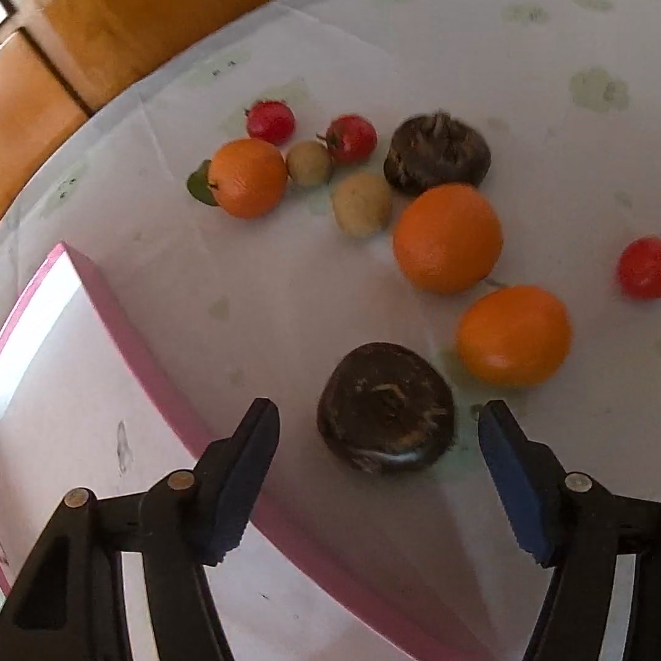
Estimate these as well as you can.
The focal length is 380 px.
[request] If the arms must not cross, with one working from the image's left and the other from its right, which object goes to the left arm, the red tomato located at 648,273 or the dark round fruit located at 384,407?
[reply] the dark round fruit
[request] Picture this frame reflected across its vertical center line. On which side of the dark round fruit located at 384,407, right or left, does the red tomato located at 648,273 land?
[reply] left
